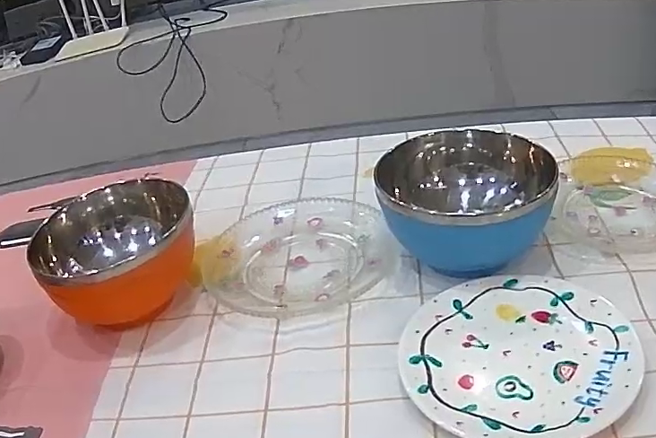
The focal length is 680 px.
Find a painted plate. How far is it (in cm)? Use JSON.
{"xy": [522, 363], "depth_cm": 41.0}
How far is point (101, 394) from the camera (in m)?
0.408
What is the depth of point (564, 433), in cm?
35.7
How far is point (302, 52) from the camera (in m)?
1.532
